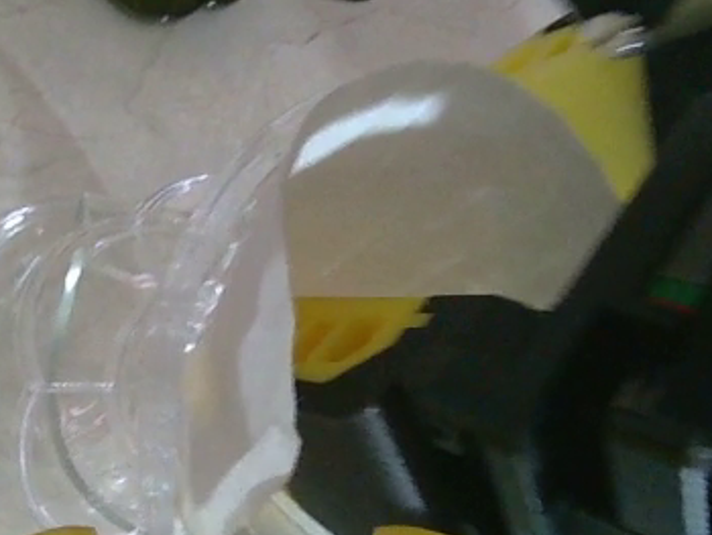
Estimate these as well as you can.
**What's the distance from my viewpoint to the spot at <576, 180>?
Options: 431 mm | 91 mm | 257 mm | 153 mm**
153 mm

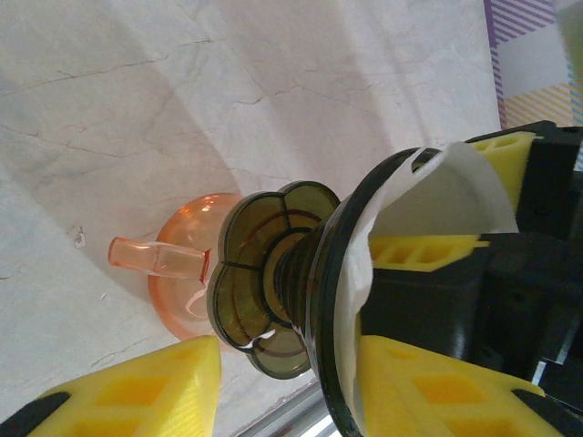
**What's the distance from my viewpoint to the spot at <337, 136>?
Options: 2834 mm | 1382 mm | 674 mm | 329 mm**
329 mm

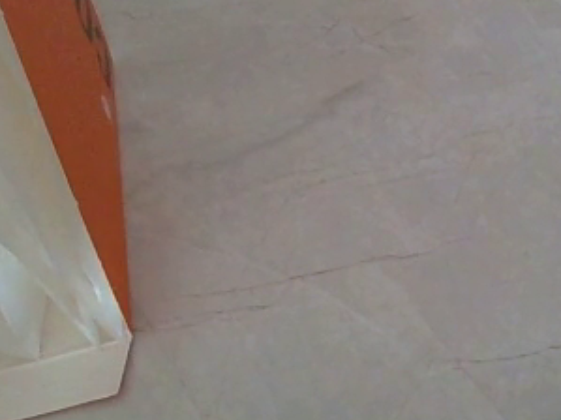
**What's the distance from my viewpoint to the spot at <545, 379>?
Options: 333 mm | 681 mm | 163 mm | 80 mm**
163 mm

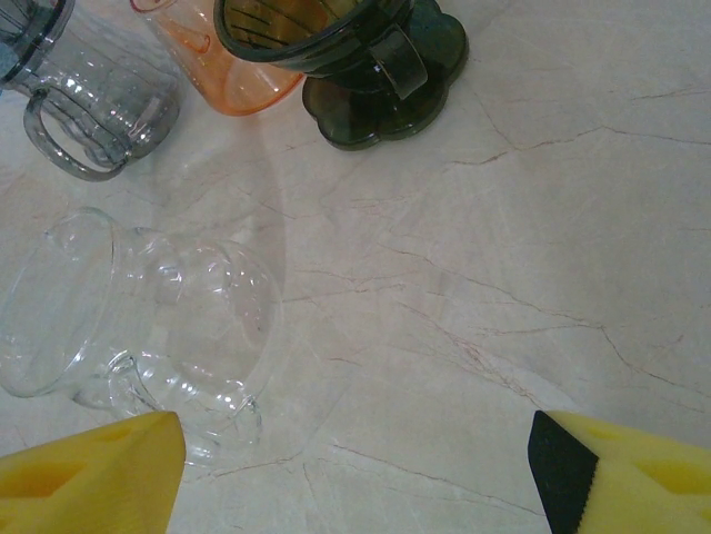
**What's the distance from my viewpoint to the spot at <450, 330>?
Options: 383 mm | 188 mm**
188 mm

